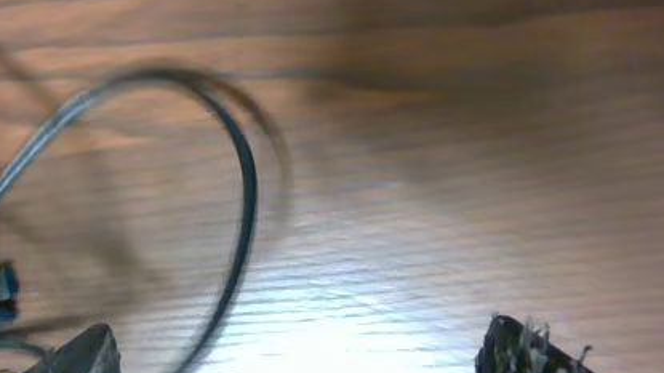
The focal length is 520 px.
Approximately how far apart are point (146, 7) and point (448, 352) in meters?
0.16

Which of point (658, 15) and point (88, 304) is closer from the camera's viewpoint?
point (658, 15)

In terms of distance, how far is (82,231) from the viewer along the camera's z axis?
0.628ft

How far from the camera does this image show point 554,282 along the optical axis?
172 mm

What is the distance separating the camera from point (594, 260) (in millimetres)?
170

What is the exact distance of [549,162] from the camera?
0.560 ft

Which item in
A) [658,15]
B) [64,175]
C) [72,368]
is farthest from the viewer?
[64,175]

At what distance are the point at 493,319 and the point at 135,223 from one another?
0.13 meters

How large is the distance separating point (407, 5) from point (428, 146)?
47 mm

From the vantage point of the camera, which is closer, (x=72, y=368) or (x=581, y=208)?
(x=72, y=368)

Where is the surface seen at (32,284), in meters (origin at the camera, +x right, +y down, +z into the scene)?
(-0.118, 0.039, 0.195)

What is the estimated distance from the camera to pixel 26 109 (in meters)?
0.19

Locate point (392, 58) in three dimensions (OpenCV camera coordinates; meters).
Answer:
(0.020, -0.043, 0.175)

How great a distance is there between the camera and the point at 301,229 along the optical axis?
0.18 m

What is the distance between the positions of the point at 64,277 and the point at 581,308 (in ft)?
0.60

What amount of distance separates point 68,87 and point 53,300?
8.3 cm

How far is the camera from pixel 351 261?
18.0 cm

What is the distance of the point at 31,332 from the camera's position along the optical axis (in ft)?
0.64

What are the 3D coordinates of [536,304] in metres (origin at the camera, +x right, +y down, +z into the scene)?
(0.066, 0.038, 0.173)

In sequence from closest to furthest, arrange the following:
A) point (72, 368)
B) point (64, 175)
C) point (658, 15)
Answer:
point (72, 368)
point (658, 15)
point (64, 175)

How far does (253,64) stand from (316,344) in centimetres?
10.1

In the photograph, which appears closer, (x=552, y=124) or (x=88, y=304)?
(x=552, y=124)

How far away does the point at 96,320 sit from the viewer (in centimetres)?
19.2
